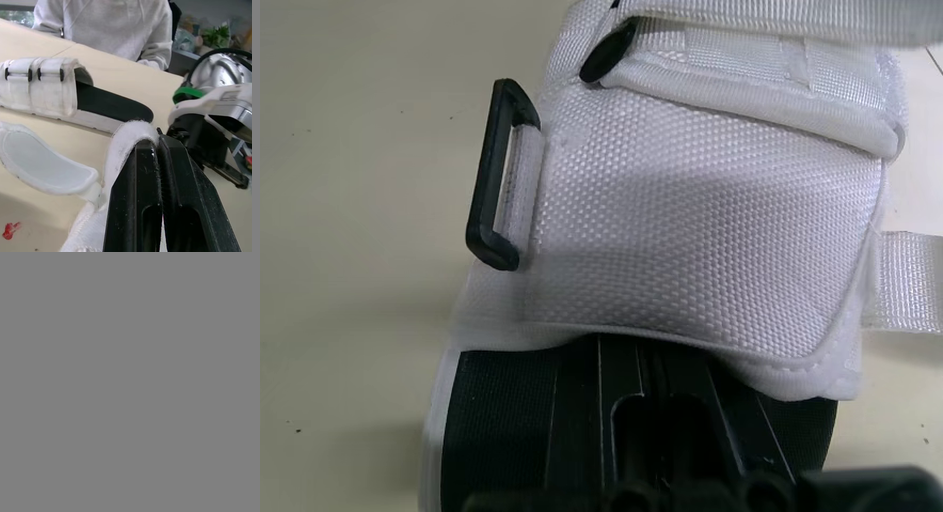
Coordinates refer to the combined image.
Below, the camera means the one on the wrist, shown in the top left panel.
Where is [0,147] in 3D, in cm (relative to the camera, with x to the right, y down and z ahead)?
(-7.1, 1.2, 11.9)

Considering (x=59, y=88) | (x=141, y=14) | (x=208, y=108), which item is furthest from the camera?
(x=141, y=14)

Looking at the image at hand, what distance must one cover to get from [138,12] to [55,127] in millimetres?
662

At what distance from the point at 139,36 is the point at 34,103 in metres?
0.648

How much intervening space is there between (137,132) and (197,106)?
4.42 inches

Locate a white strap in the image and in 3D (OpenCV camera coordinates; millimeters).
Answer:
(131, 135), at (2, 4, 97)

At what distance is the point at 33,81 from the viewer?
0.263 meters

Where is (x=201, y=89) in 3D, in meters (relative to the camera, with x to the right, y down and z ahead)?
(0.081, -0.039, 0.216)

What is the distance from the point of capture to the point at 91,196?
13.8 cm

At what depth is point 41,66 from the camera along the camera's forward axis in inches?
10.22

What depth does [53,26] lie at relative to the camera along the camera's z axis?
815 millimetres

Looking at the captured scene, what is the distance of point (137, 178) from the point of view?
6.4 centimetres

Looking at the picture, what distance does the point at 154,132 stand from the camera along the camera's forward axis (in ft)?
0.314

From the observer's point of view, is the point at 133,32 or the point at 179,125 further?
the point at 133,32

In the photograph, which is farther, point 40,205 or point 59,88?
point 59,88

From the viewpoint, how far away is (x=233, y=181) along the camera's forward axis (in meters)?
0.189

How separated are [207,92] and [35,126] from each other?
216 millimetres

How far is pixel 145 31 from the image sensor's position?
0.797 metres
